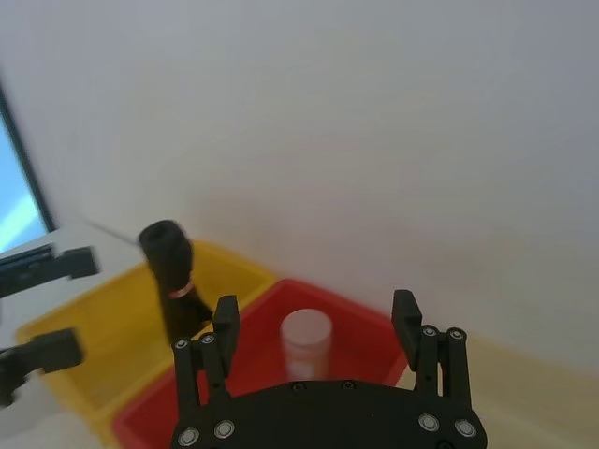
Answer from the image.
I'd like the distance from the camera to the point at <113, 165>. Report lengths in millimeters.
Approximately 603 millimeters.
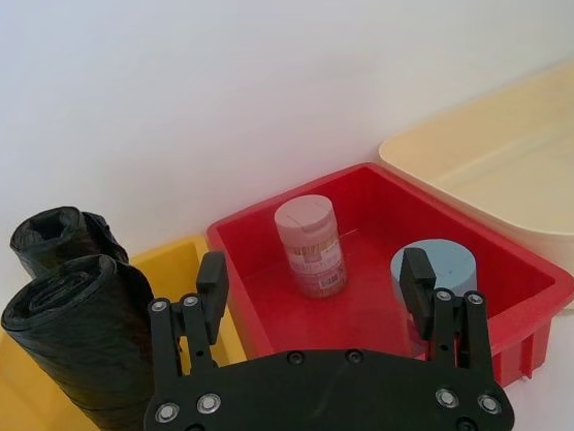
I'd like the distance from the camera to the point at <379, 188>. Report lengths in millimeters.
Approximately 405 millimeters.
